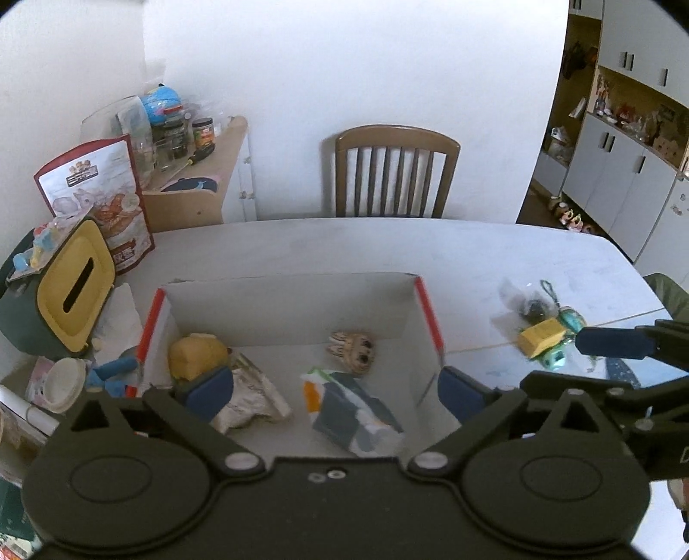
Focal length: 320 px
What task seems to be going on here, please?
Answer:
It looks like items are being picked up from or placed into a container on the table.
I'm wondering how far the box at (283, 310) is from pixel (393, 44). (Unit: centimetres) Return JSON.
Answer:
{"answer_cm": 90.5}
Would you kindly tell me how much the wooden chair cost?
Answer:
Can't tell from the photo.
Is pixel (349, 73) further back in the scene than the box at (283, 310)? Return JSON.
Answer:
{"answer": true}
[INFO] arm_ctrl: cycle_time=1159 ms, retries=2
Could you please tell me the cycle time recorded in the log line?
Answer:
The recorded cycle time is 1159 ms.
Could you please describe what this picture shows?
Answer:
A black gripper is held over a white table with an open box containing a few items, with other household things around it and a wooden chair against a white wall.
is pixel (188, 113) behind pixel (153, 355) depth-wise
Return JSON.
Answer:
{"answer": true}
